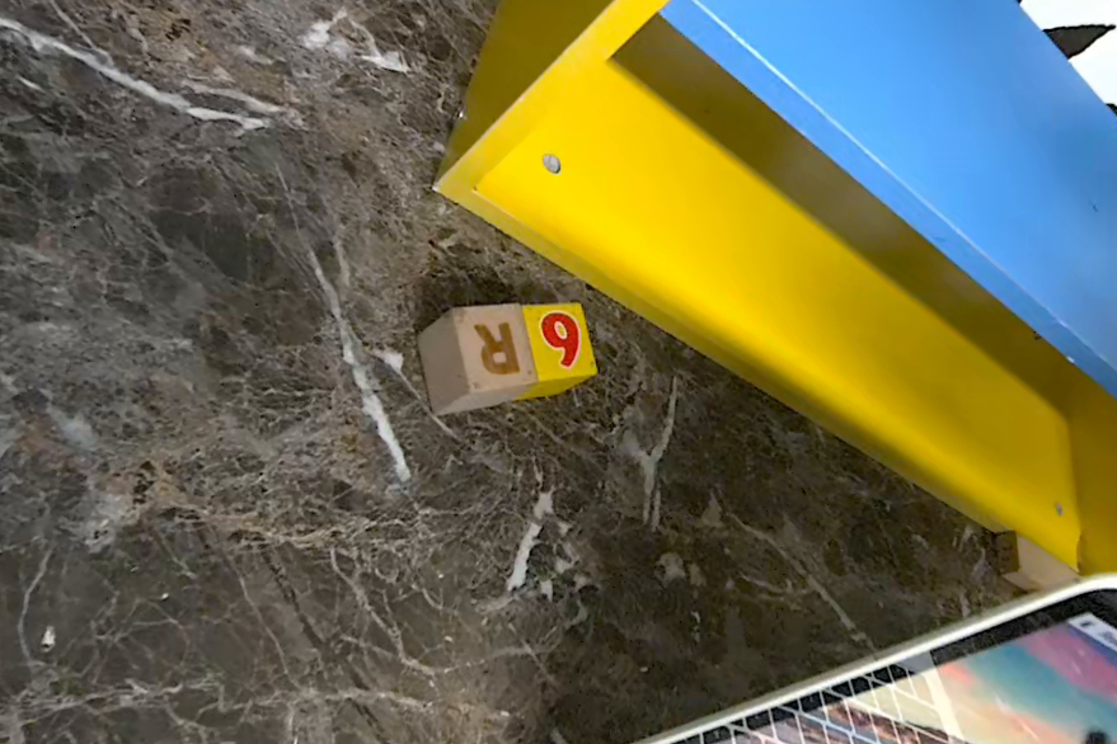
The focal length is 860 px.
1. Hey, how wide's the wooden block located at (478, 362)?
Approx. 1.5 inches
